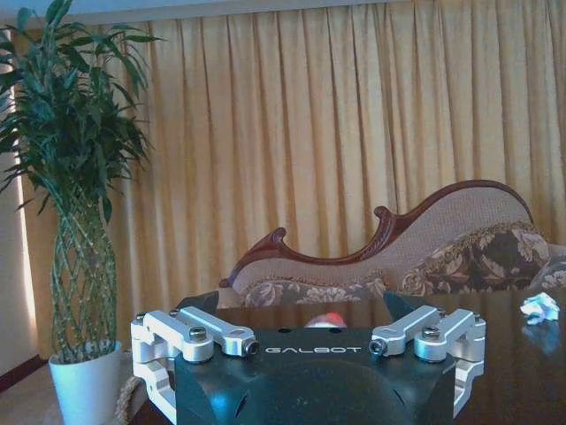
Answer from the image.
Prompt: Say the depth of the surface at [248, 186].
Response: Its depth is about 2.40 m.

Prompt: Which of these is closer to the viewer: the surface at [477, 271] or the surface at [35, 286]?
Response: Should be the surface at [477, 271].

Prompt: whats closer to the camera the surface at [451, 62] or the surface at [106, 400]
Response: Going with the surface at [106, 400].

Prompt: What depth would a depth sensor at the camera report for the surface at [533, 127]?
Response: Looks like 2.39 m.

Prompt: Roughly how far is the surface at [248, 186] from the surface at [401, 242] in the actual scene?
Response: It's about 1.09 m.

Prompt: Report the depth value at the surface at [401, 242].
Response: Close to 1.85 m.

